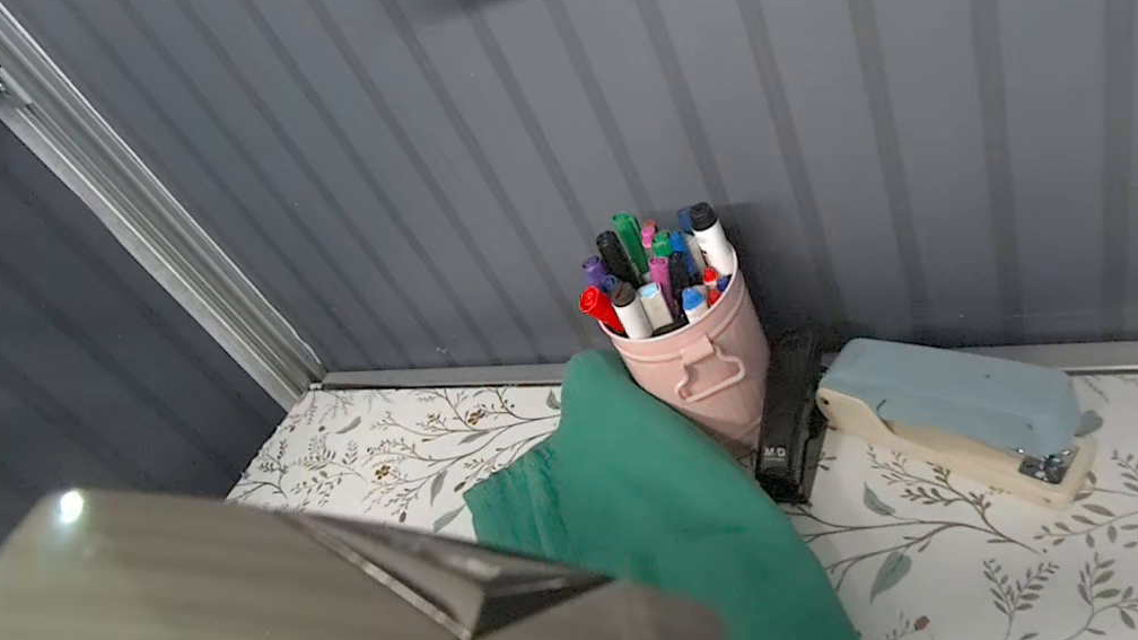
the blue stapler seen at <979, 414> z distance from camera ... 397 mm
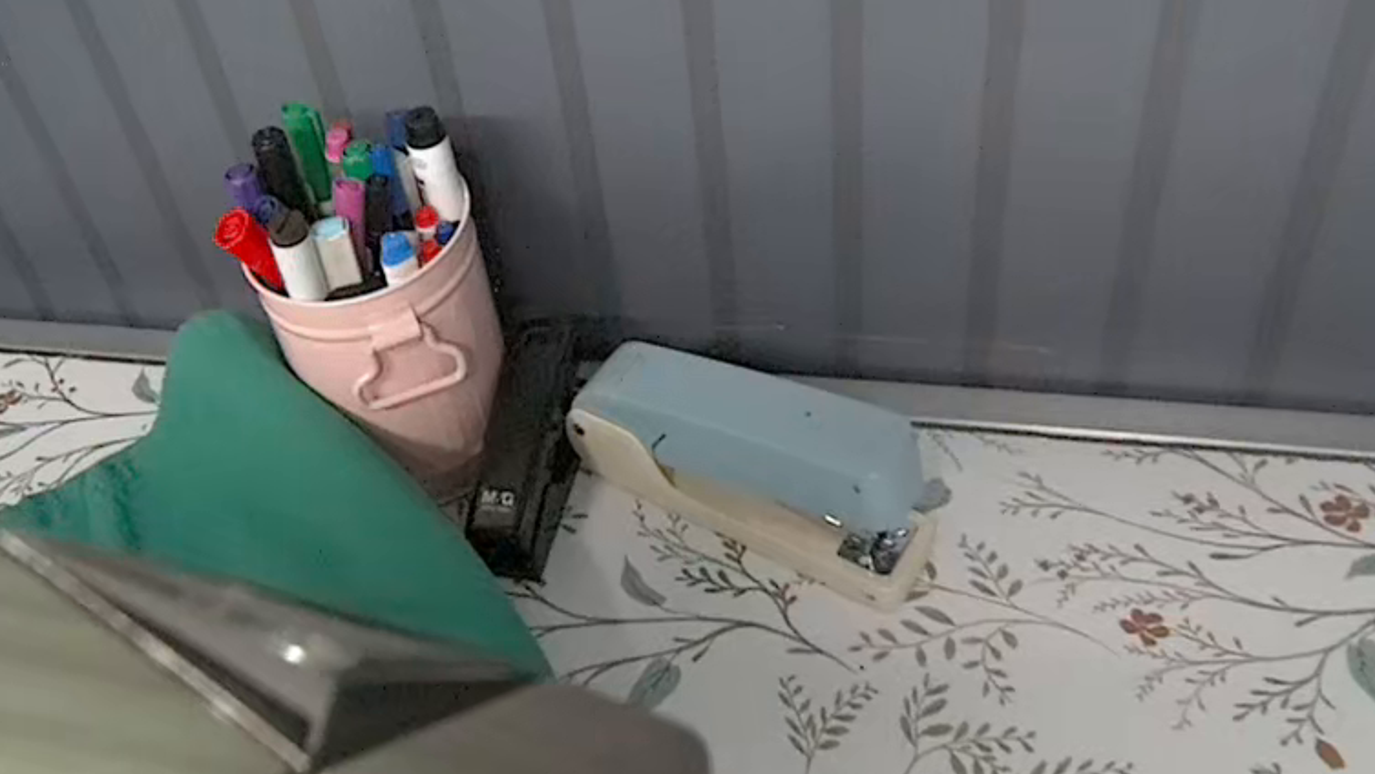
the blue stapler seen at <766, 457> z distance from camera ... 455 mm
